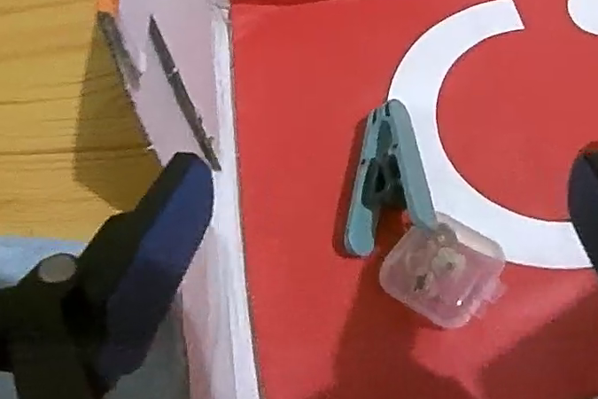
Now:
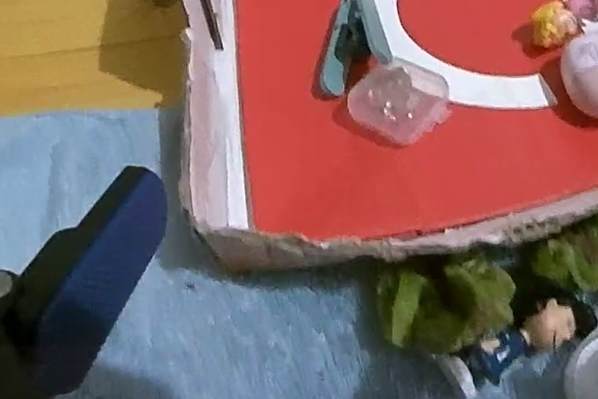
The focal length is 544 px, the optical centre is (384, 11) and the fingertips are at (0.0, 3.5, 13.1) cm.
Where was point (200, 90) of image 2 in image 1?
[195, 266]
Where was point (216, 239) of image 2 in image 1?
out of view
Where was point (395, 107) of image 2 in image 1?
[438, 279]
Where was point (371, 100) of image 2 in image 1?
[408, 269]
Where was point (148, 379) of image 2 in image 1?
out of view
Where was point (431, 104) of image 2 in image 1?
[481, 275]
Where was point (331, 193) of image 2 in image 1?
[361, 386]
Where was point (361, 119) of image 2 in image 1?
[396, 294]
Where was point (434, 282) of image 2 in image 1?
out of view
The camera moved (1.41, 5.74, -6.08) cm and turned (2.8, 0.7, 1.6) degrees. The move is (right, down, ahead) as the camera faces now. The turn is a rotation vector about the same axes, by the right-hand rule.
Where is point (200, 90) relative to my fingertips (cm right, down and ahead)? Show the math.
In image 1: (195, 266)
Lens distortion: too large to triangulate
Depth ≈ 19.7 cm
Right of the camera ≈ -7.0 cm
Down from the camera ≈ 3.0 cm
From the fingertips = (right, down, depth) - fingertips = (-7.0, 3.0, 19.7) - (0.0, 3.5, 13.1) = (-7.0, -0.5, 6.6) cm
Between the fingers? no
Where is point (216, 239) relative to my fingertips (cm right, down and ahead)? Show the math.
In image 1: out of view, so can't triangulate
Depth ≈ 15.2 cm
Right of the camera ≈ -5.2 cm
Down from the camera ≈ 7.1 cm
From the fingertips = (right, down, depth) - fingertips = (-5.2, 7.1, 15.2) - (0.0, 3.5, 13.1) = (-5.2, 3.6, 2.1) cm
Between the fingers? no
